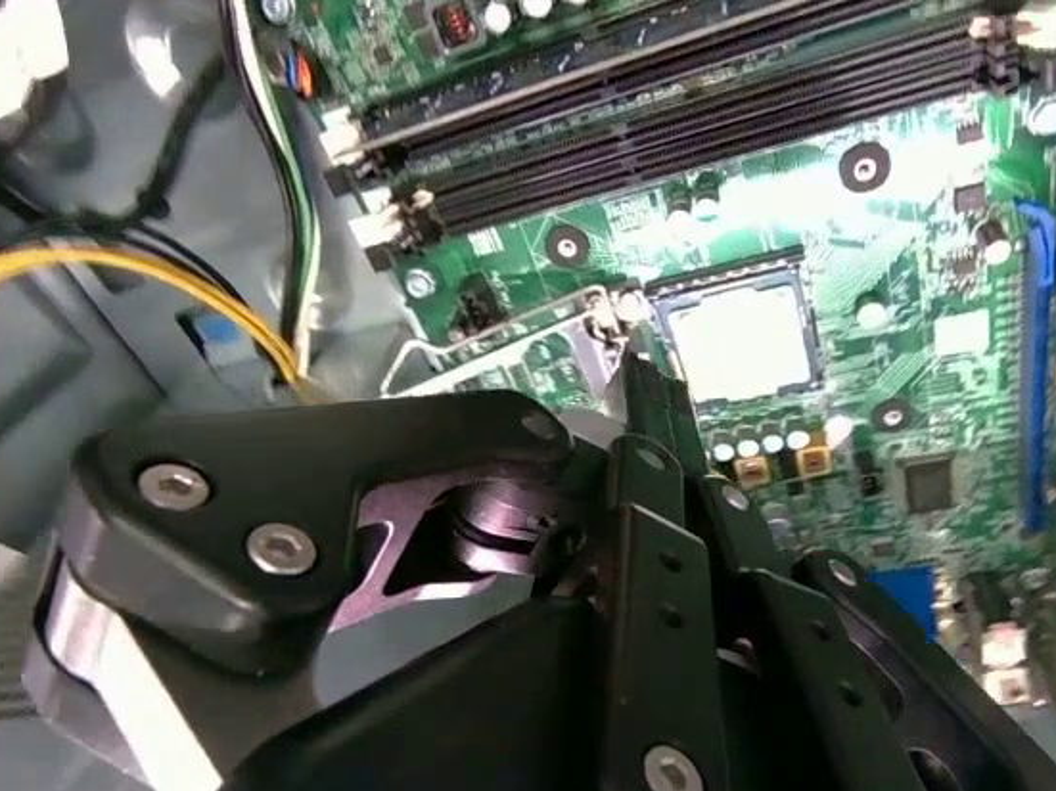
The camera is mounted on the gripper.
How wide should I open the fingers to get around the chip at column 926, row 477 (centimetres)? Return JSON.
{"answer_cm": 1.4}
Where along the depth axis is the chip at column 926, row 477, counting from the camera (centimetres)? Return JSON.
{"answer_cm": 23.3}
